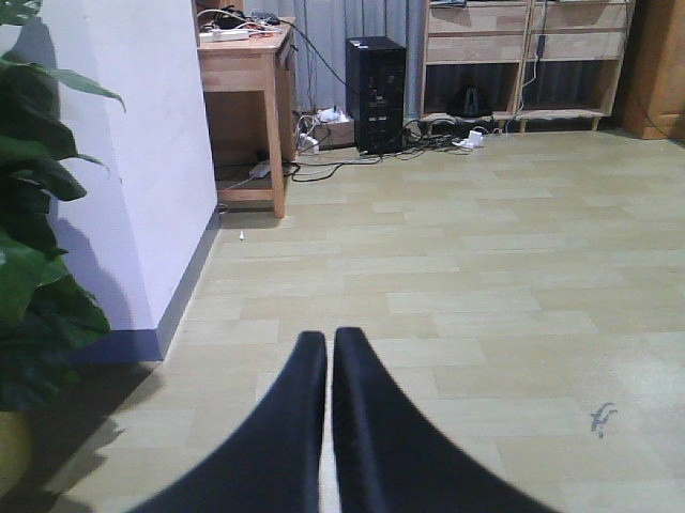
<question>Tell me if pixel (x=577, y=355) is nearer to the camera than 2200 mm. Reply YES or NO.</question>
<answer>YES</answer>
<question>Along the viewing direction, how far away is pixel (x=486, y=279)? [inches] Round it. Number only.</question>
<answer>73</answer>
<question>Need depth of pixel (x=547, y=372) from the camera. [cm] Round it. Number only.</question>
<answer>142</answer>
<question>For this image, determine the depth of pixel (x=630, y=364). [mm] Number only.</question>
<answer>1441</answer>
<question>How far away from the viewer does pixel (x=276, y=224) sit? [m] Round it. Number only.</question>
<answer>2.28</answer>
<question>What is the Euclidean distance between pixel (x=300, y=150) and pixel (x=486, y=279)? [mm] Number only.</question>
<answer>1667</answer>
